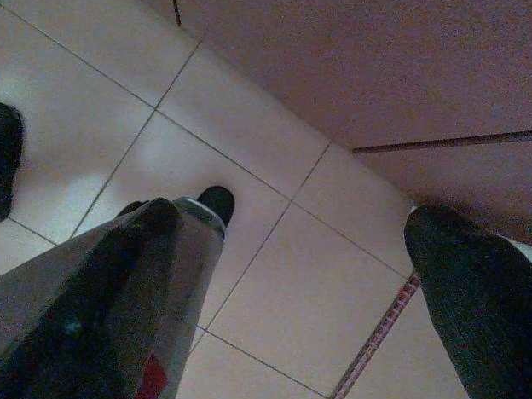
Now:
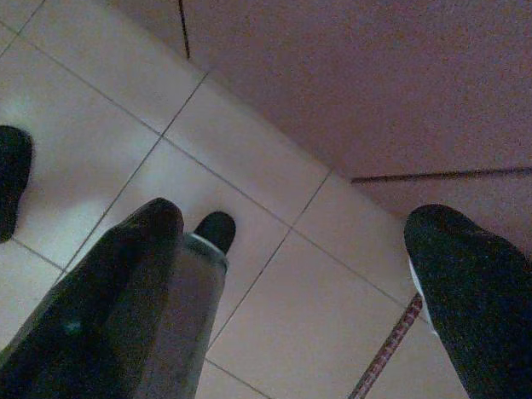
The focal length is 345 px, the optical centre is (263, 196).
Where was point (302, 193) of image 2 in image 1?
[301, 165]
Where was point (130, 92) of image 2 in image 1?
[121, 64]
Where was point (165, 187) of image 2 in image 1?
[161, 161]
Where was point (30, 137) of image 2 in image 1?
[21, 114]
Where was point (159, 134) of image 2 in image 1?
[153, 107]
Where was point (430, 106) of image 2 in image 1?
[429, 67]
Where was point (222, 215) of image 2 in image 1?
[220, 189]
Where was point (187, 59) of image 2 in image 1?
[178, 25]
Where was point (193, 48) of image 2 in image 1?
[184, 14]
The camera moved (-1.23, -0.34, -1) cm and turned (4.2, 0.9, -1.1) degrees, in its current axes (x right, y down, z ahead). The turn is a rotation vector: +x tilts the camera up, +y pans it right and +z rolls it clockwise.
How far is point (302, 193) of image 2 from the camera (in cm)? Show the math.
Match in image 1: (301, 165)
Lens distortion: small
Corrected for the turn = (301, 165) rotated by (-4.2, -0.9, 1.1) degrees = (296, 191)
Shift in x = 296 − 302 = -6 px, too small to triangulate
Depth ≈ 64.4 cm
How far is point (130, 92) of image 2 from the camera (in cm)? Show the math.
Match in image 1: (121, 64)
Lens distortion: small
Corrected for the turn = (121, 64) rotated by (-4.2, -0.9, 1.1) degrees = (121, 89)
Shift in x = 121 − 130 = -9 px, too small to triangulate
Depth ≈ 58.5 cm
